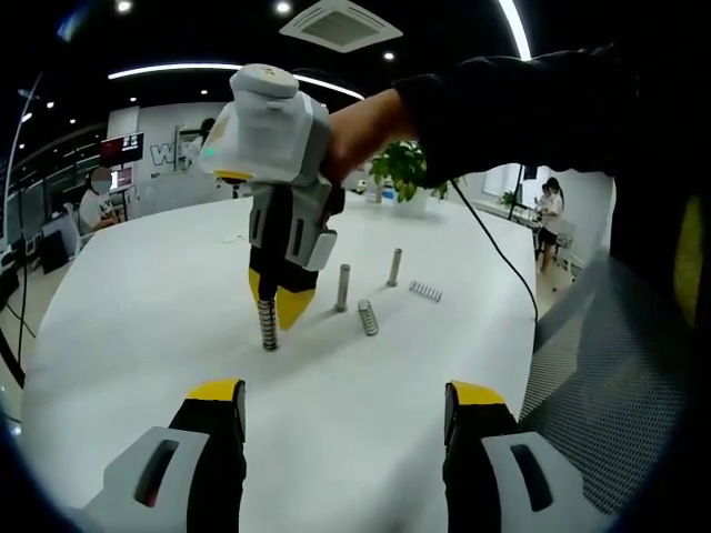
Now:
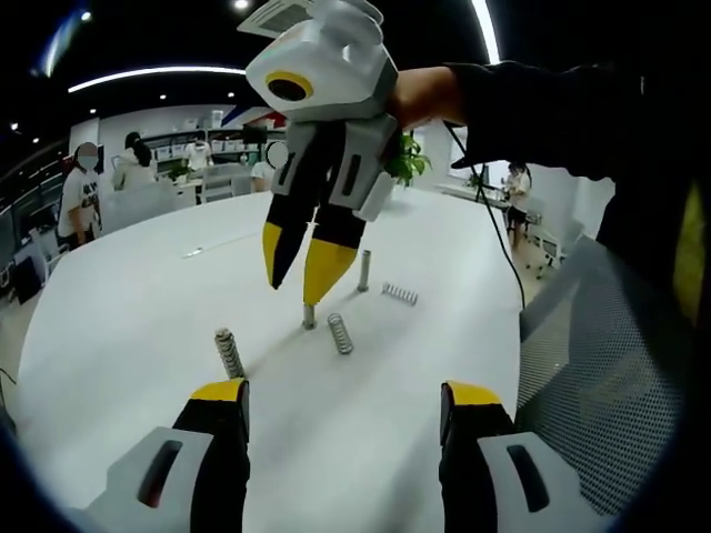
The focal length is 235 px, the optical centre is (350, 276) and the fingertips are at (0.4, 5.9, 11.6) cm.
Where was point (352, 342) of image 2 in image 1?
[378, 326]
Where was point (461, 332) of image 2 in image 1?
[478, 332]
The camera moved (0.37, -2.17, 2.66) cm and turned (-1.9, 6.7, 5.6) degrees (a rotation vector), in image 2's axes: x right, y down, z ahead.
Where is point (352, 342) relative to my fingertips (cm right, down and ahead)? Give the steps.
Match in image 1: (378, 326)
Lens distortion: small
Corrected for the turn = (378, 326) rotated by (1.9, -6.7, -5.6) degrees = (355, 316)
Shift in y = 316 − 342 = -26 px
Pixels from centre = 316 − 276 = 40 px
Depth = (focal length × move down − pixels from centre × move ahead) / shift = (235 × (-2.17) − 40 × 2.66) / (-26) = (-509.95 − 106.4) / (-26) = -616.35 / (-26) = 23.7 cm
Right of the camera ≈ 0.3 cm
Down from the camera ≈ 6.9 cm
Offset = (right, down, depth) − fingertips = (0.3, 6.9, 23.7) − (0.4, 5.9, 11.6) = (-0.1, 1.0, 12.1) cm
If I closed now, would that point be between the fingertips? no
